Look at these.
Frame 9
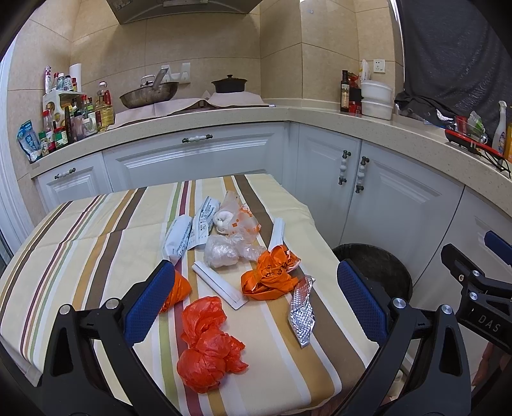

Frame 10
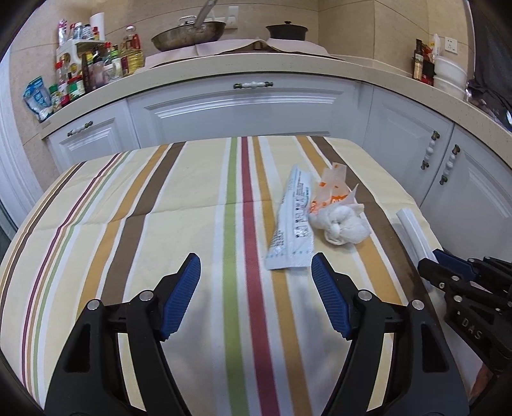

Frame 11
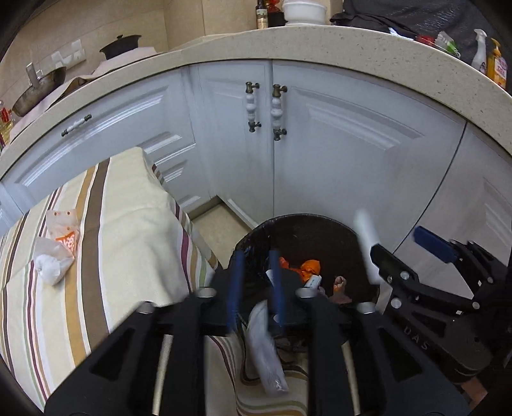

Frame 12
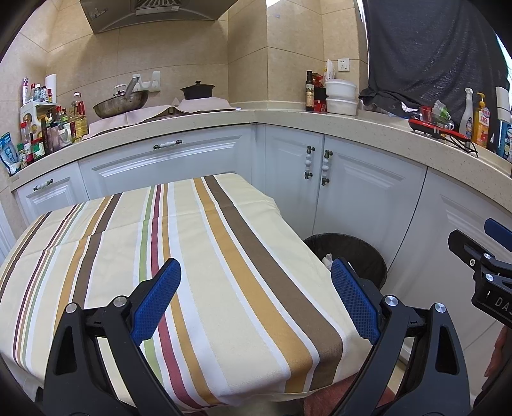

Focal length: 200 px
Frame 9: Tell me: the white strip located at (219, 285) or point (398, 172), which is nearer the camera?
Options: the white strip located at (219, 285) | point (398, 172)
the white strip located at (219, 285)
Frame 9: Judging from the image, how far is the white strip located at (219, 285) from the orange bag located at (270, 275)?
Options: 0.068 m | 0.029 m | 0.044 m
0.068 m
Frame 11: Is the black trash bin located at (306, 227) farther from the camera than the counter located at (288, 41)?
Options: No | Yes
Yes
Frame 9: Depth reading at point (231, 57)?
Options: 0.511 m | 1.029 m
1.029 m
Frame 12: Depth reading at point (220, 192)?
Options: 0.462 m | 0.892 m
0.462 m
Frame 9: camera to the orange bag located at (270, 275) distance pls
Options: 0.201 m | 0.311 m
0.201 m
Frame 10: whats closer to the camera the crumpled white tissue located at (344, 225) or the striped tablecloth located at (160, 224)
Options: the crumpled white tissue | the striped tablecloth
the crumpled white tissue
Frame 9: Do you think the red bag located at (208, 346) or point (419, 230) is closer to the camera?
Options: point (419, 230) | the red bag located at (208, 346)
the red bag located at (208, 346)
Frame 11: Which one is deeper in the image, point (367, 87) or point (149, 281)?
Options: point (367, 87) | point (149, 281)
point (367, 87)
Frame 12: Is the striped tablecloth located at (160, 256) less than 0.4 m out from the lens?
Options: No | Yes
Yes
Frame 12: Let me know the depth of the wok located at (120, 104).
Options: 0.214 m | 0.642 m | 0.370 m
0.642 m
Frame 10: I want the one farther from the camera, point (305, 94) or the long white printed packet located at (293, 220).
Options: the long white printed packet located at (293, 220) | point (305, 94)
point (305, 94)
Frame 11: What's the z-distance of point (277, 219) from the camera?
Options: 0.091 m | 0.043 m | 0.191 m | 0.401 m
0.401 m
